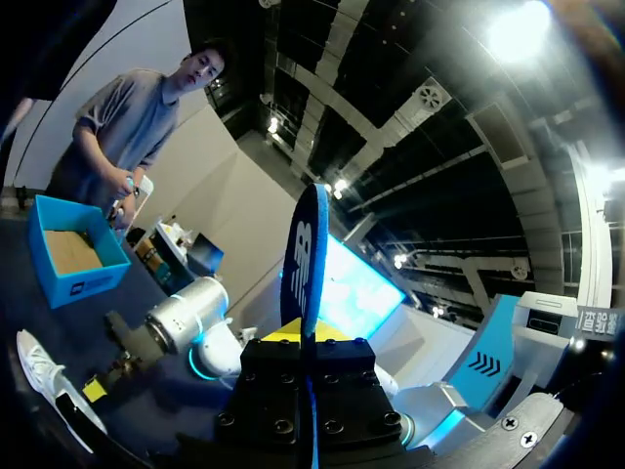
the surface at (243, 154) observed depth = 2425 millimetres
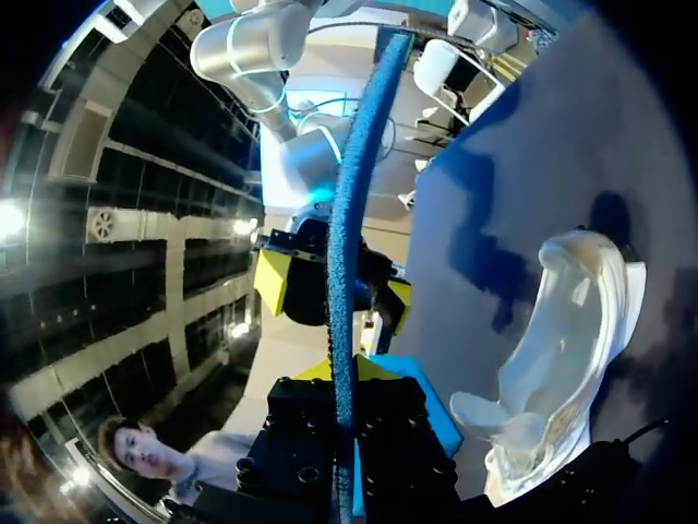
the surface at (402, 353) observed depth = 756 millimetres
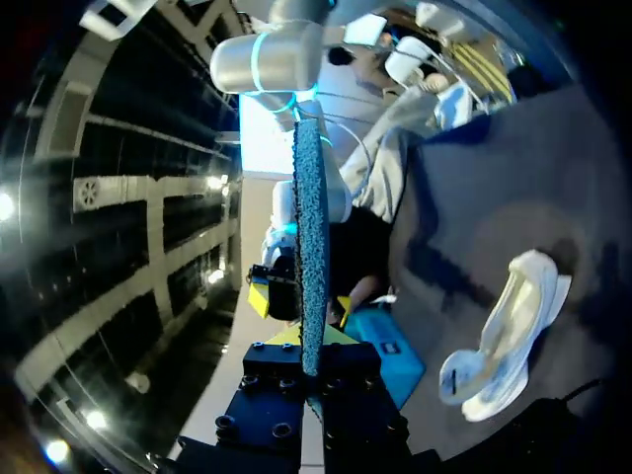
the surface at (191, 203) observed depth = 4635 millimetres
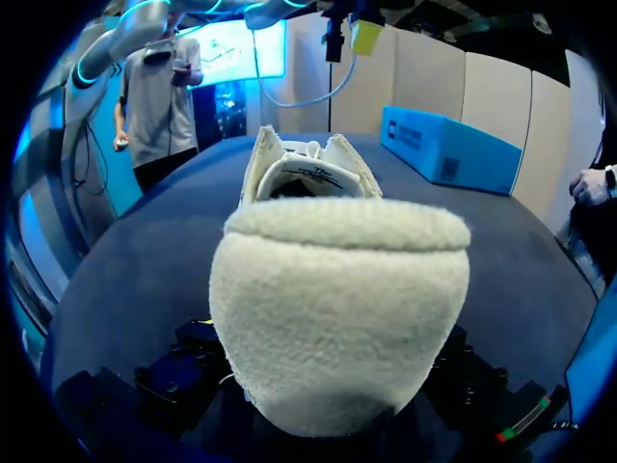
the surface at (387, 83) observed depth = 1433 millimetres
